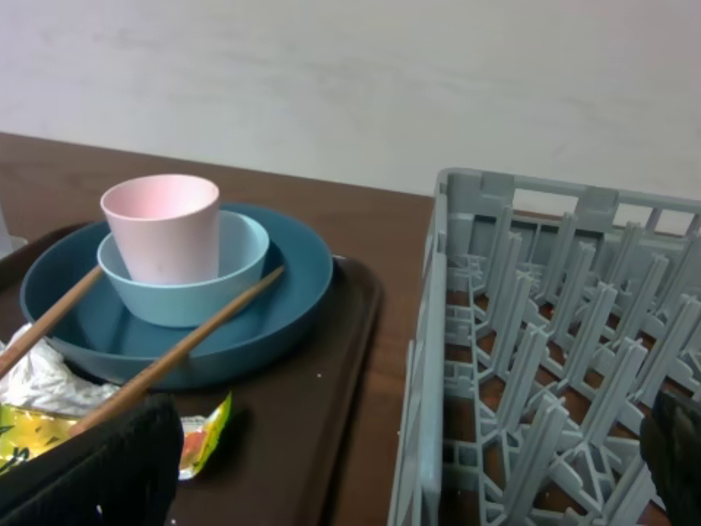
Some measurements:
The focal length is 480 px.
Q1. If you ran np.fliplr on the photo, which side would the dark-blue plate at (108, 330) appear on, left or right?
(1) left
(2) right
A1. (2) right

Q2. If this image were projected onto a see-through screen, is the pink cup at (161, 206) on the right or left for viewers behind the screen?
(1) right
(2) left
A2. (1) right

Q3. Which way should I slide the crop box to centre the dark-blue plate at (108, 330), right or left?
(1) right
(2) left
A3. (2) left

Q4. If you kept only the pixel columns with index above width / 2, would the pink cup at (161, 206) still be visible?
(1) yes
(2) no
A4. (2) no

